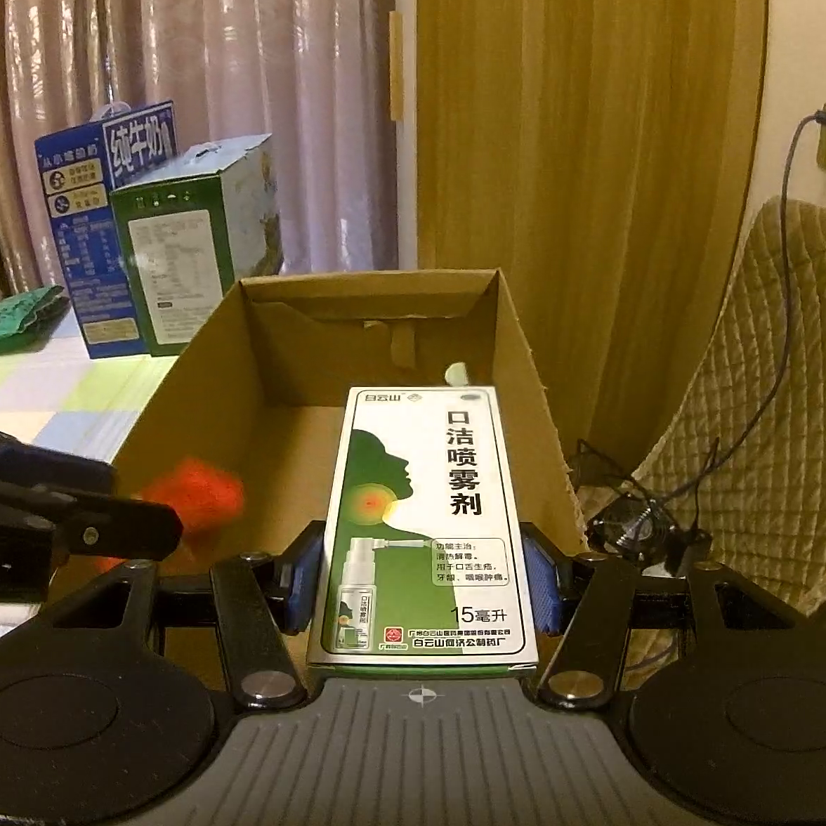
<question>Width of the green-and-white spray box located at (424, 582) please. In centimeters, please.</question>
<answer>5.0 centimeters.</answer>
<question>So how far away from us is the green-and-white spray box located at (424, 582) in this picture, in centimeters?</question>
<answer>12.1 centimeters.</answer>
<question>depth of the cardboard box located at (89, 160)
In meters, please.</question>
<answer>0.418 meters.</answer>
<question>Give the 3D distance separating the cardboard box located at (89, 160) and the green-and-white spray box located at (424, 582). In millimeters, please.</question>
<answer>538 millimeters.</answer>
